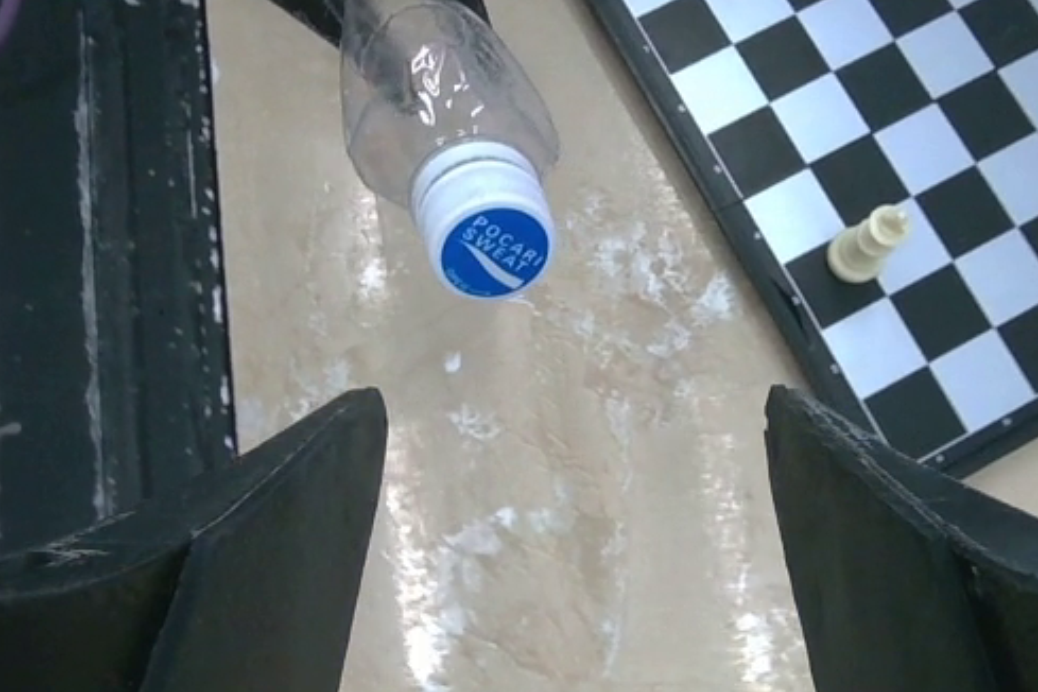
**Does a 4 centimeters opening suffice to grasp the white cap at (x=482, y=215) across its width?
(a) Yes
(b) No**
(a)

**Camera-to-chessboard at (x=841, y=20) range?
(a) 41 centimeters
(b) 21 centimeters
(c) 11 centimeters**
(a)

